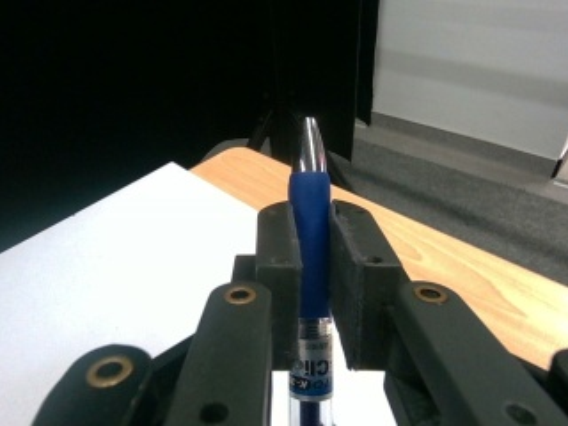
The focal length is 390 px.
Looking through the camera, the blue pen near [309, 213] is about 3.9 inches away.
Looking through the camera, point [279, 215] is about 3.8 inches away.
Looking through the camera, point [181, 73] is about 39.8 inches away.
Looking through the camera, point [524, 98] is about 53.1 inches away.
